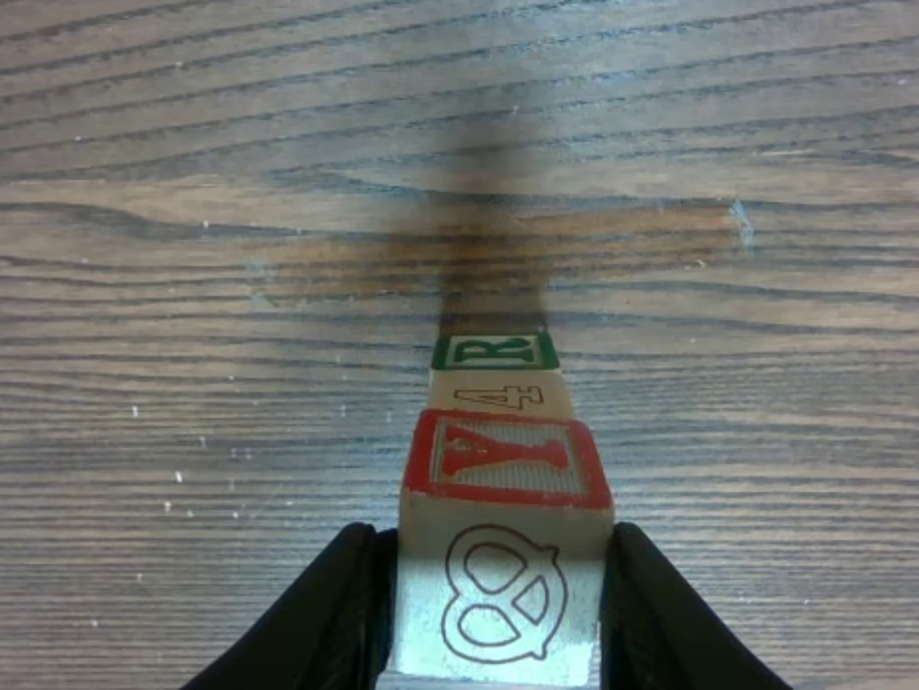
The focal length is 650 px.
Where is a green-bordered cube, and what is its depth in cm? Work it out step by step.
Position in the image: (462, 351)
Endpoints: (436, 350), (554, 350)
Size in the image = 554 − 436 = 118 px
Actual size ≈ 2.9 cm
Distance = focal length × actual size / size in the image = 650 × 2.9 / 118 = 16.0 cm
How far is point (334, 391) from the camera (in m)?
0.18
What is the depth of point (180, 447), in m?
0.19
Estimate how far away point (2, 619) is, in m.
0.20
